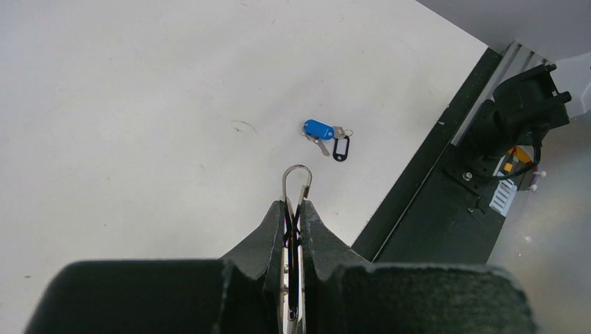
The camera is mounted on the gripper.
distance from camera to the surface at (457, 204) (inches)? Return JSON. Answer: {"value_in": 18.0}
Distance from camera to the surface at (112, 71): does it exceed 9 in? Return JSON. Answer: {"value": true}
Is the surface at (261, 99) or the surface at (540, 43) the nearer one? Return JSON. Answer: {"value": "surface at (261, 99)"}
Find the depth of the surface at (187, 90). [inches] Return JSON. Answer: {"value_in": 18.5}
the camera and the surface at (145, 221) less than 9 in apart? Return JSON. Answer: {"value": false}
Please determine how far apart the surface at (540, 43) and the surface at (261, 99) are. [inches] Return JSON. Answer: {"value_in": 23.6}
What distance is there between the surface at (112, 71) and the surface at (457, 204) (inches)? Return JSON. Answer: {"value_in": 22.4}
